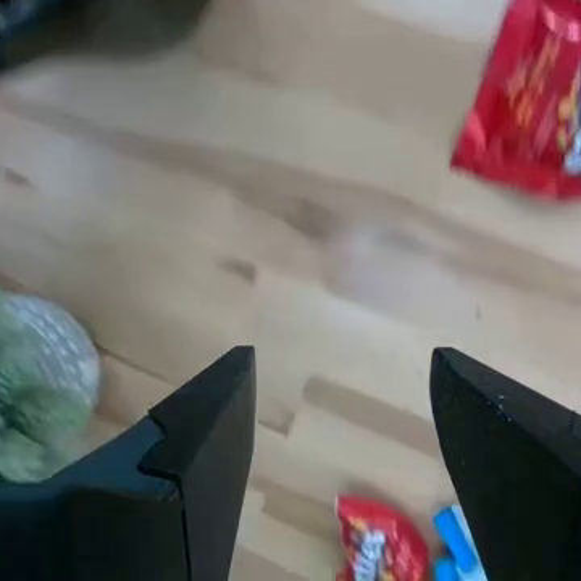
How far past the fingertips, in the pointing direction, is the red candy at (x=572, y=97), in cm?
12.5 cm.
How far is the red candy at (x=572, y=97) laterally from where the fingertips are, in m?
Right by 0.094 m.
